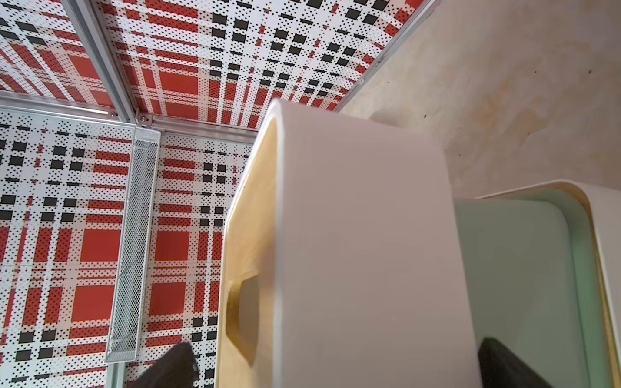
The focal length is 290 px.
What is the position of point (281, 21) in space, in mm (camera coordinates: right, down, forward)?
(-46, -268, 495)

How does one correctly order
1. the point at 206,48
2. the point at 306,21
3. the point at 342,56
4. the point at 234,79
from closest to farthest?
the point at 306,21 < the point at 206,48 < the point at 342,56 < the point at 234,79

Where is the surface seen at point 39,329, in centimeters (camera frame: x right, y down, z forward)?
(-54.2, 25.4, 62.2)

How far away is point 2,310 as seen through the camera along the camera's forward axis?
610mm

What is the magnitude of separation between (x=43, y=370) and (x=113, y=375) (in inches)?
4.79

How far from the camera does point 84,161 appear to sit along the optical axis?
2.320ft

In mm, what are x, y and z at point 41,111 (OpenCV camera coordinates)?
(-591, -169, 688)

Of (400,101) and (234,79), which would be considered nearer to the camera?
(400,101)

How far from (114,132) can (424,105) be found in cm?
71.6

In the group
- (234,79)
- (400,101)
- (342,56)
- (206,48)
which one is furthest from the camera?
(234,79)

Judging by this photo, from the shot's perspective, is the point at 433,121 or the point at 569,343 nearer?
the point at 569,343

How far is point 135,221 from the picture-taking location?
2.233ft

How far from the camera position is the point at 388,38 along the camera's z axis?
1.757 ft

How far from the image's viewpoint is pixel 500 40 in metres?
0.296

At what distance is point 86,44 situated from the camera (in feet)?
1.560

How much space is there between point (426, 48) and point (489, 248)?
1.189 feet

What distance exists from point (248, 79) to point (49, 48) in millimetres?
334

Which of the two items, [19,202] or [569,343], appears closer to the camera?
[569,343]

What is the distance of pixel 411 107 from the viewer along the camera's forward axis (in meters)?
0.426

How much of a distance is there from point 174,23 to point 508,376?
580 millimetres

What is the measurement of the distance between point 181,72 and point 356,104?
0.356 meters

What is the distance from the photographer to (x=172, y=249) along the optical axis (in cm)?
73.2

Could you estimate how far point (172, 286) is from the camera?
2.349 feet
